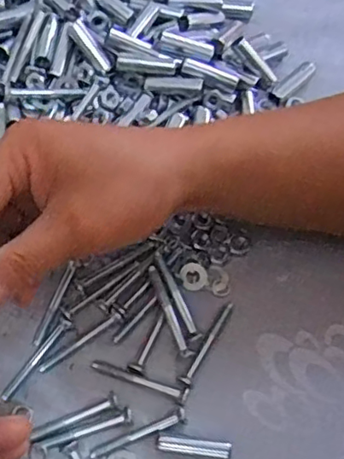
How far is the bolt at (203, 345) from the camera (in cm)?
34.3
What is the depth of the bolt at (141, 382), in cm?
33.7
